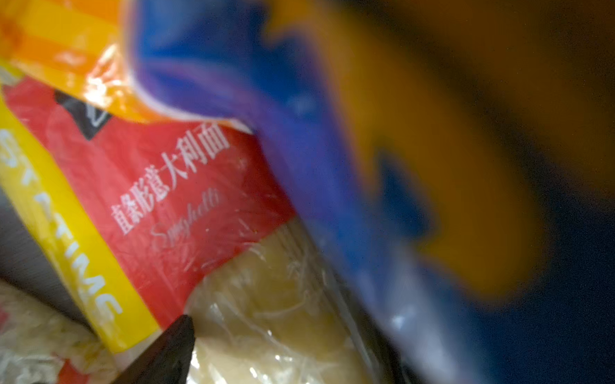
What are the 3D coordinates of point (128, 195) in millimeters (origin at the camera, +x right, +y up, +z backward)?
(-72, -1, -89)

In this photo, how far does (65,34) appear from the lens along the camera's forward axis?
6.4 cm

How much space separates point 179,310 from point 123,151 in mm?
65

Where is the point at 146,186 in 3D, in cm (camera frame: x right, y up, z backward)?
(-6.4, 0.2, -8.8)

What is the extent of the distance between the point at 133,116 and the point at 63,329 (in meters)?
0.183

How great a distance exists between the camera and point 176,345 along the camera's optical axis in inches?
3.11

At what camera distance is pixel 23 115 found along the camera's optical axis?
9.1 cm

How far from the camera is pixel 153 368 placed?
0.066 metres

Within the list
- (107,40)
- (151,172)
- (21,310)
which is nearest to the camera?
(107,40)

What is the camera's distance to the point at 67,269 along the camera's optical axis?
10.1cm

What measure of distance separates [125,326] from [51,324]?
119 mm

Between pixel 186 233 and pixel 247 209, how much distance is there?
27 mm

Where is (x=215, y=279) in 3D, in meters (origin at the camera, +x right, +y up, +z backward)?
(-0.037, -0.032, -0.091)

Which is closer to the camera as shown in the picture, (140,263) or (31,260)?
(140,263)

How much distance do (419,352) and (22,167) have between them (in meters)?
0.169

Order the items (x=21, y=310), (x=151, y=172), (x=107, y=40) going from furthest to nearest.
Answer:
1. (x=21, y=310)
2. (x=151, y=172)
3. (x=107, y=40)

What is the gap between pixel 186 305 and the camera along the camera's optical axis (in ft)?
0.310

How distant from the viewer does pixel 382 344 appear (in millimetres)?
99

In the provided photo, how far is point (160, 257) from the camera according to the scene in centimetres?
9.2

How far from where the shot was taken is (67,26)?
6.3 cm

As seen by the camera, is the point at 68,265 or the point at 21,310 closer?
the point at 68,265

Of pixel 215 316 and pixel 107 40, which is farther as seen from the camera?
pixel 215 316

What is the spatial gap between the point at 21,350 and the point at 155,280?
0.463 ft
